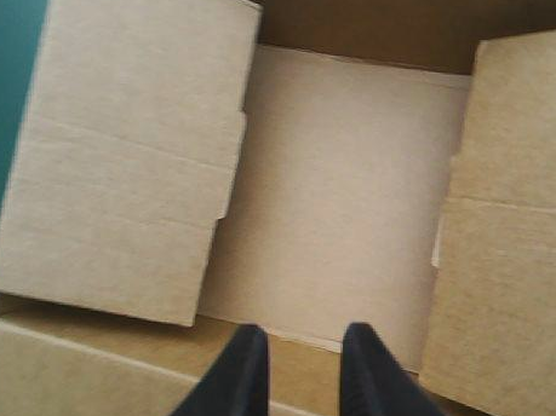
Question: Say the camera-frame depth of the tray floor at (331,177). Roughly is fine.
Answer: Somewhere near 37 cm.

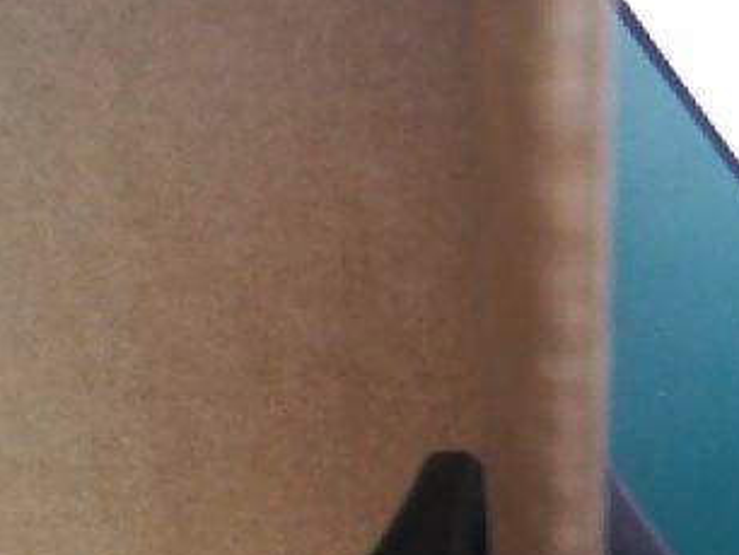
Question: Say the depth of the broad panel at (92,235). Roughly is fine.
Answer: Somewhere near 16 cm.

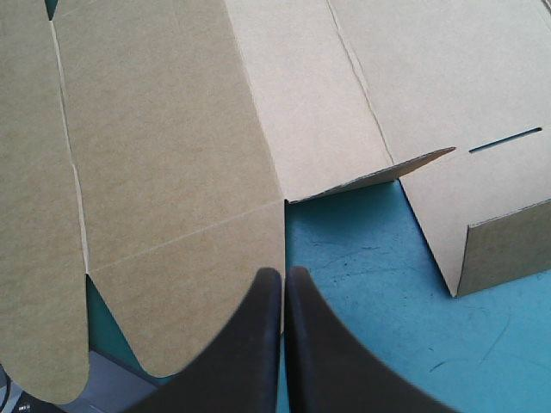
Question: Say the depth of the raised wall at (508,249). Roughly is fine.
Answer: Somewhere near 27 cm.

